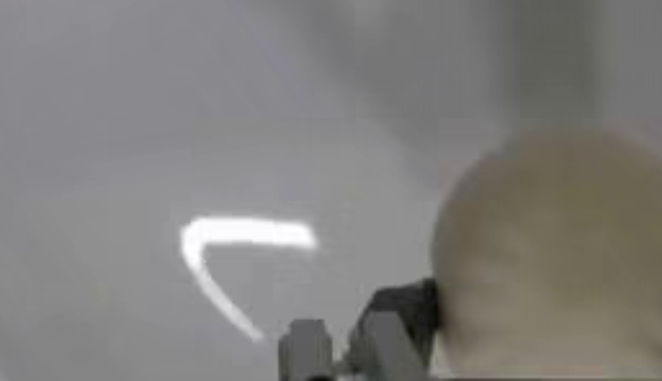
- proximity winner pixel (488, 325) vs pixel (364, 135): pixel (488, 325)
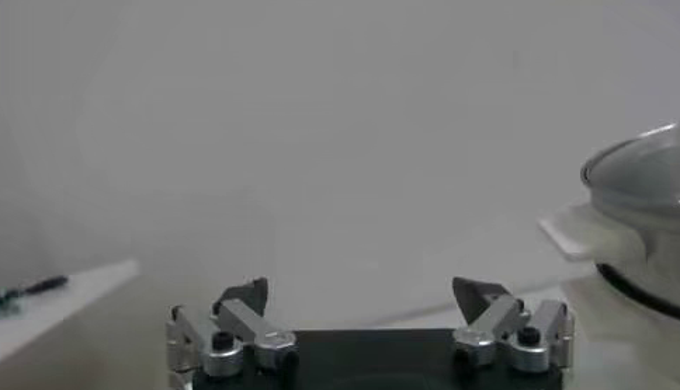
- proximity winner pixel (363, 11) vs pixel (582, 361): pixel (582, 361)
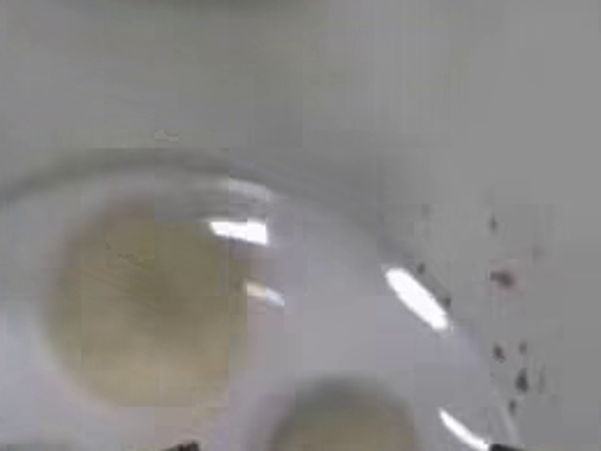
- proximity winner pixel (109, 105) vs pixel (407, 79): pixel (109, 105)
